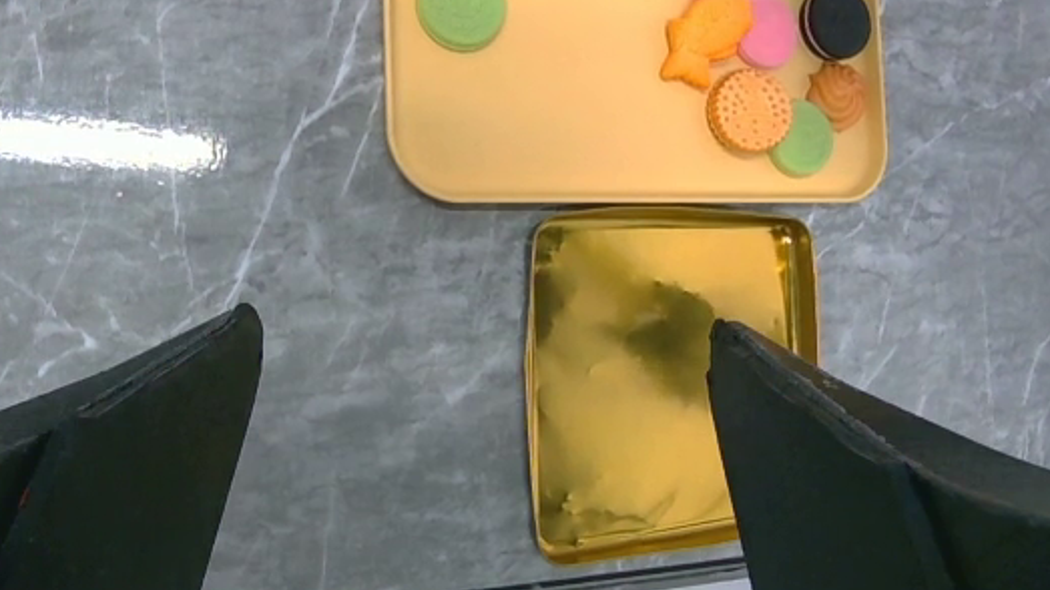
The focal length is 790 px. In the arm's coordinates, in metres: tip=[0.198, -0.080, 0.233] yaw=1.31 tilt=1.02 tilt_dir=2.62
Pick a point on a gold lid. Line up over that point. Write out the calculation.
Gold lid: pixel (667, 376)
Going straight down, the gripper lands at: (306, 315)
Offset right in the picture ≈ 0.189 m
Offset up in the picture ≈ -0.030 m
Picture right, in the arm's axes = (cos(yaw), sin(yaw)) = (cos(1.31), sin(1.31)) = (0.258, 0.966)
Picture up, in the arm's axes = (-sin(yaw), cos(yaw)) = (-0.966, 0.258)
Move = offset right × picture right + offset up × picture up = 0.189 × (0.258, 0.966) + (-0.030) × (-0.966, 0.258) = (0.078, 0.175) m
New position = tip + move = (0.198, -0.080) + (0.078, 0.175) = (0.276, 0.095) m
Length of the move = √(0.078² + 0.175²) = 0.192 m
Lined up before moving (within 0.02 m)? 0.192 ≥ 0.02, so no
